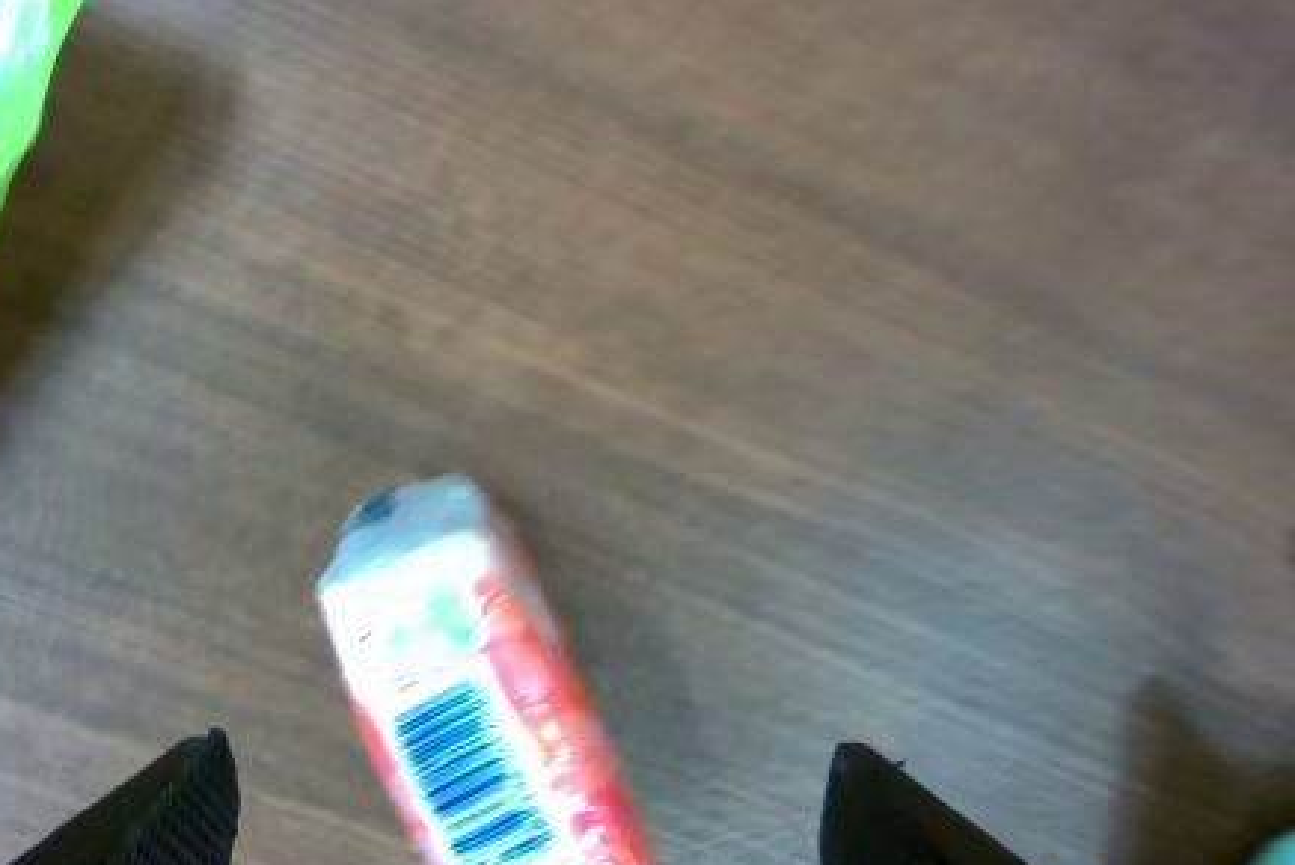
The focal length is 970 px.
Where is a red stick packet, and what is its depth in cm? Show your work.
Location: (482, 729)
Edges: (393, 795), (590, 705)
Apparent size = √((590 - 393)² + (795 - 705)²) = 217 px
Real size ≈ 2.8 cm
Depth = focal length × real size / apparent size = 970 × 2.8 / 217 = 12.5 cm
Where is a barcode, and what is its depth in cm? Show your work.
Location: (488, 818)
Edges: (426, 806), (516, 762)
Apparent size = √((516 - 426)² + (806 - 762)²) = 100 px
Real size ≈ 1.3 cm
Depth = focal length × real size / apparent size = 970 × 1.3 / 100 = 12.6 cm
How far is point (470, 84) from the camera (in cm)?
16.7
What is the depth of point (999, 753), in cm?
18.9
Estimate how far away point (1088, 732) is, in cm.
19.1
